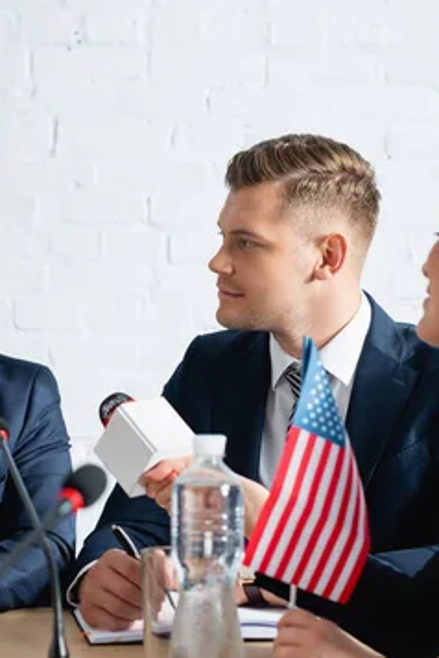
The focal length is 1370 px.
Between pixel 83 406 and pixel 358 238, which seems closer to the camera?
pixel 358 238

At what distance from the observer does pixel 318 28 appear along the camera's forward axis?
10.9 ft

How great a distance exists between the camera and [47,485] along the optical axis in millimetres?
2465

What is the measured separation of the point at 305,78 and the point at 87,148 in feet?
1.80

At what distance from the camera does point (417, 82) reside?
3.34 m

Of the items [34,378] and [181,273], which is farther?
[181,273]

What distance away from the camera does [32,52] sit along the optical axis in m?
3.27

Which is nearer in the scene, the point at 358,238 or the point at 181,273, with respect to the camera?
the point at 358,238

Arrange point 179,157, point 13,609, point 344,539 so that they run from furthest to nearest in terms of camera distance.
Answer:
point 179,157, point 13,609, point 344,539

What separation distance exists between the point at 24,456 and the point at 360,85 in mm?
1347

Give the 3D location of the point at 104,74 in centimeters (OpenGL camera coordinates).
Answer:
(-28, 61, -328)

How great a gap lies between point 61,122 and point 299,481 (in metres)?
1.82

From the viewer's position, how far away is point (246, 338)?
2655 mm

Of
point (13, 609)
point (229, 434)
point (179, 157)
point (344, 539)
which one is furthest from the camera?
point (179, 157)

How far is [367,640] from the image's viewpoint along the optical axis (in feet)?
5.59

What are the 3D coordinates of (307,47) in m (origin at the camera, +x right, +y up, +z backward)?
(0.21, 0.68, -3.31)

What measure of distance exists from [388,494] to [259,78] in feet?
4.42

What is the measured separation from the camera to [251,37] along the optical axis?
10.8 feet

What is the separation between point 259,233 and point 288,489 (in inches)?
39.9

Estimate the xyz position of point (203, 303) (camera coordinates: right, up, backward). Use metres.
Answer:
(-0.04, 0.06, -3.30)

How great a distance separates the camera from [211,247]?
330cm

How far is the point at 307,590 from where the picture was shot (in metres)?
1.70

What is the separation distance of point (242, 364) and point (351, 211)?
0.38m
